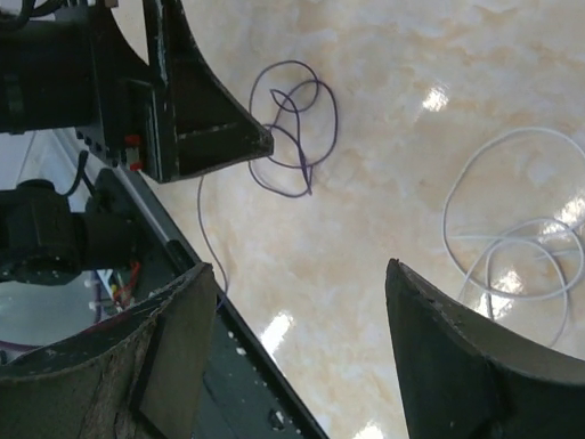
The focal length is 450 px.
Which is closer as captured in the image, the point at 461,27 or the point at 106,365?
the point at 106,365

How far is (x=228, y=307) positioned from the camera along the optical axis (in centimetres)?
41.8

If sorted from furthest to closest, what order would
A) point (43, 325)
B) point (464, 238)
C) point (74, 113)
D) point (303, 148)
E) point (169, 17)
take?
point (43, 325)
point (303, 148)
point (464, 238)
point (74, 113)
point (169, 17)

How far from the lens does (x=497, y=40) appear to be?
26.4 centimetres

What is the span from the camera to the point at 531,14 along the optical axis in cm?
25.2

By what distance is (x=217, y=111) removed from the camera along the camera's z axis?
255 mm

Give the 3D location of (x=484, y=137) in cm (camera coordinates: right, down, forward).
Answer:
(11.9, -5.1, 27.0)

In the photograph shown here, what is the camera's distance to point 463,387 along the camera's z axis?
0.252 feet

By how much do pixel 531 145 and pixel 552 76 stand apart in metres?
0.040

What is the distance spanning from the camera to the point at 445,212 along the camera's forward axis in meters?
0.286

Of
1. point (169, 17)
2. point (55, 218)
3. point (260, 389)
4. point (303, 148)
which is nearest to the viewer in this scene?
point (169, 17)

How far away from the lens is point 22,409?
1.91 inches

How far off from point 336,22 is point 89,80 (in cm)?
19.4

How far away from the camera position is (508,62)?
261 mm

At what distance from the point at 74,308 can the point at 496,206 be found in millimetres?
534

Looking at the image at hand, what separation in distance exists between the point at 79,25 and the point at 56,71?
2.7cm

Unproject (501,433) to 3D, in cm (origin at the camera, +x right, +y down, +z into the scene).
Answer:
(3.0, 3.1, 6.2)

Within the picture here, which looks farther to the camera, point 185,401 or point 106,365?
point 185,401

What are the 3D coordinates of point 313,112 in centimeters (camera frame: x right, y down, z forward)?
(1.7, -8.6, 35.5)

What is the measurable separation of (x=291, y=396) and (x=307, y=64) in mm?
272

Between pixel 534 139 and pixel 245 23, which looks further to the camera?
pixel 245 23

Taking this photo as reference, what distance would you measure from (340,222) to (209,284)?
0.211m

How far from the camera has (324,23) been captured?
348mm
